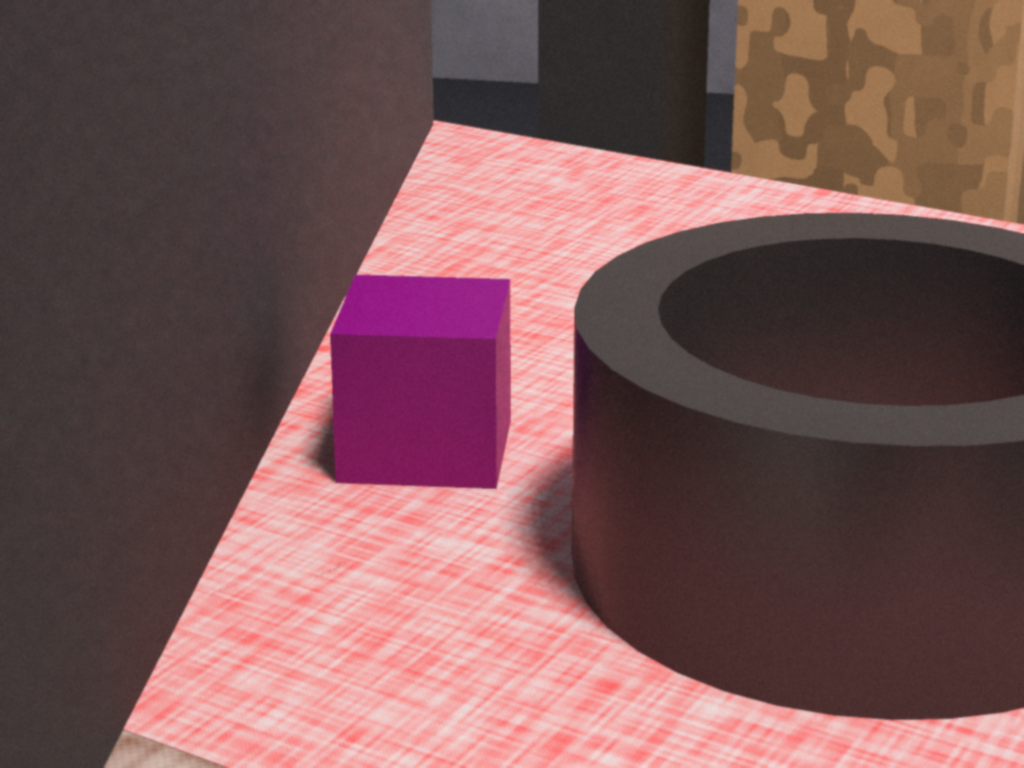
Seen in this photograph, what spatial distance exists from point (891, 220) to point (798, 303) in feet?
0.08

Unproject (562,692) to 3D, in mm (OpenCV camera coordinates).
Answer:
(8, 50, 352)

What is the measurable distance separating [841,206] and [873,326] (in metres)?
0.16

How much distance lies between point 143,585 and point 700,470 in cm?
9.1

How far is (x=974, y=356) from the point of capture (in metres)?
0.41

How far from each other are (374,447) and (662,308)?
0.223 feet

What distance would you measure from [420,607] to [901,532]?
90 millimetres

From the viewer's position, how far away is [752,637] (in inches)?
13.61

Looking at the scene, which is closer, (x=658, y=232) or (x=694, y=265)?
(x=694, y=265)

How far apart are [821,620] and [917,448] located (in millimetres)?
33

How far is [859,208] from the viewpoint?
22.35 inches

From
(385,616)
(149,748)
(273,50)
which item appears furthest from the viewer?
(273,50)

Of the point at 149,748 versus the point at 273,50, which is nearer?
the point at 149,748

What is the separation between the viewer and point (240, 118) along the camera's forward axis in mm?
401

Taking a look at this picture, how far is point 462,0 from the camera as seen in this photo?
356.4cm

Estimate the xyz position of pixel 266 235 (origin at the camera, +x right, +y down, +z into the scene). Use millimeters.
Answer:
(-48, -29, 427)

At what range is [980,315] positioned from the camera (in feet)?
1.33

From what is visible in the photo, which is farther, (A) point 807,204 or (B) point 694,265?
(A) point 807,204

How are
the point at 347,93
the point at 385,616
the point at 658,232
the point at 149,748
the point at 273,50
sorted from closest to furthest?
the point at 149,748 → the point at 385,616 → the point at 273,50 → the point at 347,93 → the point at 658,232

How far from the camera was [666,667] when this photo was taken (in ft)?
1.18

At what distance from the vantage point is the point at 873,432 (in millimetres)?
329

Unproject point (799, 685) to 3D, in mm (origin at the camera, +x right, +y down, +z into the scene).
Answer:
(46, 48, 345)

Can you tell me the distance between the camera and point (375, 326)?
0.41 metres
